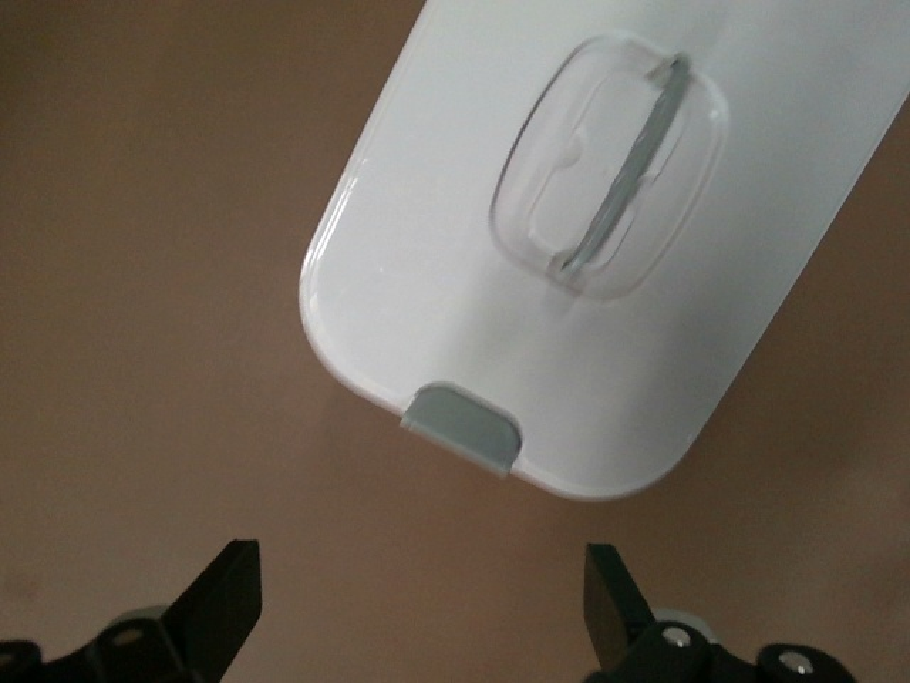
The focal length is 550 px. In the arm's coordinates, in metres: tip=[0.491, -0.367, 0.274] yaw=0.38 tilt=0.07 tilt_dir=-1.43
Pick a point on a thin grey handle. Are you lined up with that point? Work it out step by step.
Thin grey handle: pixel (674, 70)
Spot straight below the gripper: (444, 422)
Offset right in the image ≈ 0.118 m
Offset up in the image ≈ 0.176 m
Image right, in the arm's axes = (cos(yaw), sin(yaw)) = (cos(0.38), sin(0.38)) = (0.929, 0.371)
Image up, in the arm's axes = (-sin(yaw), cos(yaw)) = (-0.371, 0.929)
Move = offset right × image right + offset up × image up = 0.118 × (0.929, 0.371) + 0.176 × (-0.371, 0.929) = (0.044, 0.207) m
Target = tip + move = (0.491, -0.367) + (0.044, 0.207) = (0.535, -0.160) m
Distance to move = √(0.044² + 0.207²) = 0.212 m
Lined up (within 0.02 m)? 0.212 ≥ 0.02, so no
